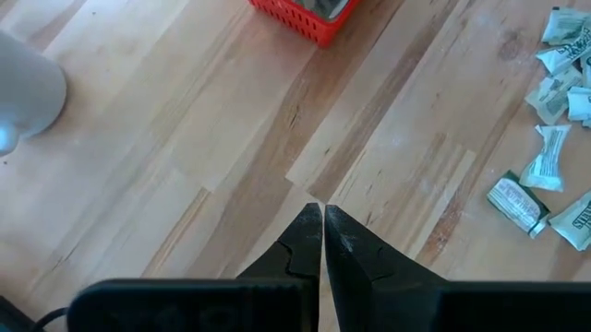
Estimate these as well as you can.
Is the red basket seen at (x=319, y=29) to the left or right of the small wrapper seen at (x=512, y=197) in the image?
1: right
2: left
2
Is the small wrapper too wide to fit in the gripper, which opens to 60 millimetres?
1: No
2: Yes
1
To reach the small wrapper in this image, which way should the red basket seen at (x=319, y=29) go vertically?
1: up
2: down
2
